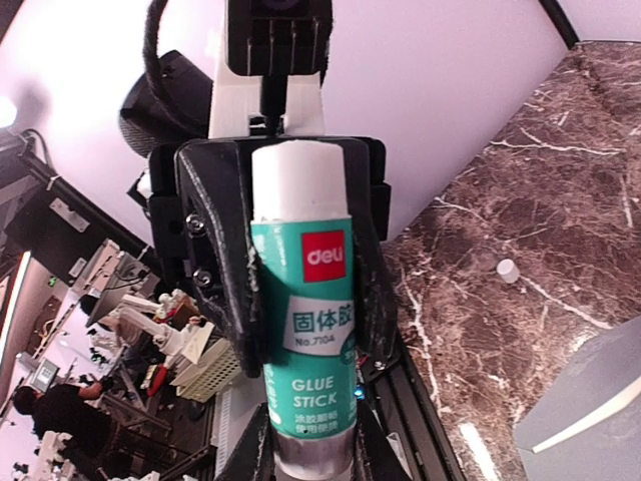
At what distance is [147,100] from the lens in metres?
0.172

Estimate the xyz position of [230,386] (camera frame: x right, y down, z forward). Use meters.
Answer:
(-0.203, 0.366, 0.798)

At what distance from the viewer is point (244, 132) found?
141 mm

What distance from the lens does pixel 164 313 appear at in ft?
3.813

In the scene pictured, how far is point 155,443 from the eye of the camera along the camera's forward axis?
226.6 centimetres

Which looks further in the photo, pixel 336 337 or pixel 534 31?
pixel 534 31

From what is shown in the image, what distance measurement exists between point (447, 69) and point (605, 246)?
440 millimetres

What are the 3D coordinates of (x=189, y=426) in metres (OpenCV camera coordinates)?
(-1.050, 1.602, 2.549)

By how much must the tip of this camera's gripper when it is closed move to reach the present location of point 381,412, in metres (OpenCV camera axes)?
(0.095, 0.182, 0.329)

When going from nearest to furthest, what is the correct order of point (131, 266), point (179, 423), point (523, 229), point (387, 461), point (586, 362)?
1. point (387, 461)
2. point (586, 362)
3. point (523, 229)
4. point (131, 266)
5. point (179, 423)

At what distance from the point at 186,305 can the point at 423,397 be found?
95.3 cm

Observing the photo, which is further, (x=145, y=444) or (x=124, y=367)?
(x=124, y=367)

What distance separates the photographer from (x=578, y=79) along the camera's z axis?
46.1 centimetres

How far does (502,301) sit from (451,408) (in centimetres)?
14.7

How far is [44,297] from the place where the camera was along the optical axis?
13.459 ft

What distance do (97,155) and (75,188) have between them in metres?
0.095

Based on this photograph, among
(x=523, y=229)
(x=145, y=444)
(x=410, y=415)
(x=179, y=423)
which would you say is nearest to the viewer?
(x=410, y=415)

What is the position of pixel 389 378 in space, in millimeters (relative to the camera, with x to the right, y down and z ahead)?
(111, 195, 454)

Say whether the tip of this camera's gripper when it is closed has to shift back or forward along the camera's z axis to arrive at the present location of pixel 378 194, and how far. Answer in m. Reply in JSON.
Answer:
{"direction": "forward", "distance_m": 0.051}

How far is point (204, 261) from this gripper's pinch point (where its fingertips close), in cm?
6.3

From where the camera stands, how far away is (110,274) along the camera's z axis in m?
0.811

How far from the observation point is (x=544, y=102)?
51.5 cm

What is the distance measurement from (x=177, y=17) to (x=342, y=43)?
0.984ft

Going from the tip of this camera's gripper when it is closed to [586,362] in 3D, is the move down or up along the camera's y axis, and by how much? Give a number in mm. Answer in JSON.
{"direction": "down", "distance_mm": 67}

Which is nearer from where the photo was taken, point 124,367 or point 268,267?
point 268,267

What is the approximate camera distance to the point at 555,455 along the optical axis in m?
0.216

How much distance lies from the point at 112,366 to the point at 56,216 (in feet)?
9.699
